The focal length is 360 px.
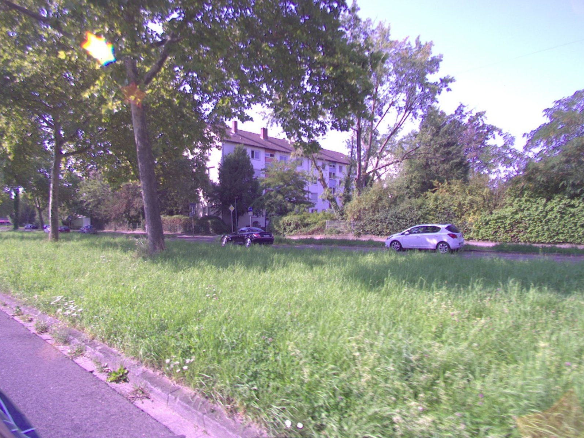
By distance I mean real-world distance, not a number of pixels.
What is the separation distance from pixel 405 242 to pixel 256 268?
42.2ft

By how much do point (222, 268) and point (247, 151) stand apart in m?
46.0

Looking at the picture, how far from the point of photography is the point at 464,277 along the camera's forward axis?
245 inches

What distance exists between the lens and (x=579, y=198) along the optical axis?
20144 mm

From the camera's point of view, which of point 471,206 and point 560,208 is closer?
point 560,208

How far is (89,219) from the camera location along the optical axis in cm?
6967

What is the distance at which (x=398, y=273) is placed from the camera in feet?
21.2

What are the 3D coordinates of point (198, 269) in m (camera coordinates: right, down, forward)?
(-2.10, 1.09, 8.14)

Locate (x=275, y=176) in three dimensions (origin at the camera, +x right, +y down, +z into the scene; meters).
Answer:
(-1.67, -4.26, 37.04)

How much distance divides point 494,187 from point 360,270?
1992cm

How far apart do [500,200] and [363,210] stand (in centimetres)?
961

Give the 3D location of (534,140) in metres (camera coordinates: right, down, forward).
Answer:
(13.30, -4.18, 20.16)

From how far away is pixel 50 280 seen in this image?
299 inches

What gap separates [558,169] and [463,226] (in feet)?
20.4

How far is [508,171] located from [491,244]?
4539 mm

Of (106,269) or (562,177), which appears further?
(562,177)

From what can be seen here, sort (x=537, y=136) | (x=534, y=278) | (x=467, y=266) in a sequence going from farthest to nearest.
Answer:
(x=537, y=136), (x=467, y=266), (x=534, y=278)

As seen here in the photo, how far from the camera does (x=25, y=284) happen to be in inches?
284

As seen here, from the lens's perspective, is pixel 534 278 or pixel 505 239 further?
pixel 505 239

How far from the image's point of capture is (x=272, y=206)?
37544 mm

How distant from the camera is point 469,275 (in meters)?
6.49

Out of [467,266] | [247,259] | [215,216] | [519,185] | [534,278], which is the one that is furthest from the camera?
[215,216]

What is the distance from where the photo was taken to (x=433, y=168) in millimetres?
40396
